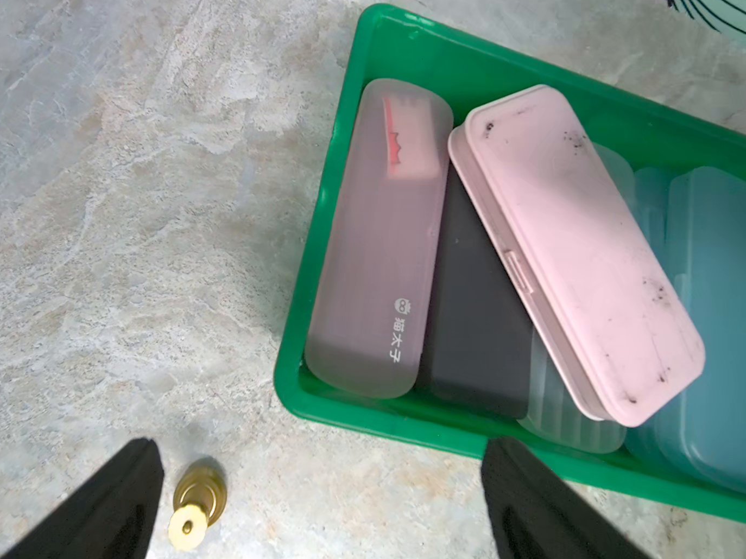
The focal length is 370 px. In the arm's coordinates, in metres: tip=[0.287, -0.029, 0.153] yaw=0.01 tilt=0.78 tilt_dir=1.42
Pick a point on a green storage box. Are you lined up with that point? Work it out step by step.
Green storage box: pixel (410, 49)
Going straight down, the gripper lands at: (295, 410)
Error right in the picture ≈ 0.079 m
Error up in the picture ≈ 0.226 m
Picture right, in the arm's axes = (cos(yaw), sin(yaw)) = (cos(0.01), sin(0.01)) = (1.000, 0.010)
Picture up, in the arm's axes = (-sin(yaw), cos(yaw)) = (-0.010, 1.000)
Move = error right · picture right + error up · picture up = 0.079 · (1.000, 0.010) + 0.226 · (-0.010, 1.000) = (0.077, 0.227) m
Target = tip + move = (0.287, -0.029) + (0.077, 0.227) = (0.364, 0.198) m
Distance to move = √(0.077² + 0.227²) = 0.240 m
Lined up (within 0.02 m)? 0.240 ≥ 0.02, so no
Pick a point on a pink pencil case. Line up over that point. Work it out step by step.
Pink pencil case: pixel (598, 295)
Going straight down, the gripper lands at: (295, 410)
Error right in the picture ≈ 0.189 m
Error up in the picture ≈ 0.058 m
Picture right, in the arm's axes = (cos(yaw), sin(yaw)) = (cos(0.01), sin(0.01)) = (1.000, 0.010)
Picture up, in the arm's axes = (-sin(yaw), cos(yaw)) = (-0.010, 1.000)
Move = error right · picture right + error up · picture up = 0.189 · (1.000, 0.010) + 0.058 · (-0.010, 1.000) = (0.188, 0.060) m
Target = tip + move = (0.287, -0.029) + (0.188, 0.060) = (0.475, 0.031) m
Distance to move = √(0.188² + 0.060²) = 0.197 m
Lined up before the move (within 0.02 m)? 0.197 ≥ 0.02, so no
